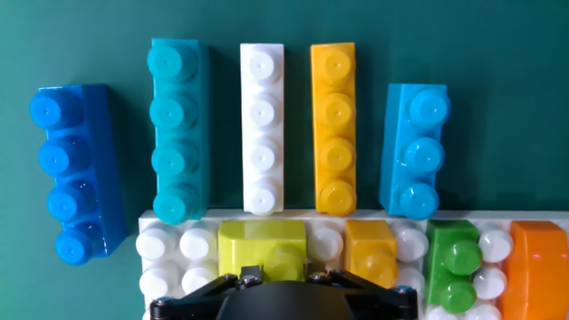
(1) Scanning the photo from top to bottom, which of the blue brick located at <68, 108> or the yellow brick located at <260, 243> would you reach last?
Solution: the yellow brick
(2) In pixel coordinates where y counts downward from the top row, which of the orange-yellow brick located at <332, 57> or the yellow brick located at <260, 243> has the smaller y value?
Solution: the orange-yellow brick
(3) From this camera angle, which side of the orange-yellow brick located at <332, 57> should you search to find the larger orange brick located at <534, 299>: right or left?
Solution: right
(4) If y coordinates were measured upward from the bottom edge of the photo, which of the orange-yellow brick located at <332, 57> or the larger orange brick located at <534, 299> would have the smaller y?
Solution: the larger orange brick
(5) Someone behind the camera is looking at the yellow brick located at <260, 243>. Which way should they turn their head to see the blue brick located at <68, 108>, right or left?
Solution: left
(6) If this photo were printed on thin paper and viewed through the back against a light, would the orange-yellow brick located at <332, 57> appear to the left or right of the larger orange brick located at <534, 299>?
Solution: right
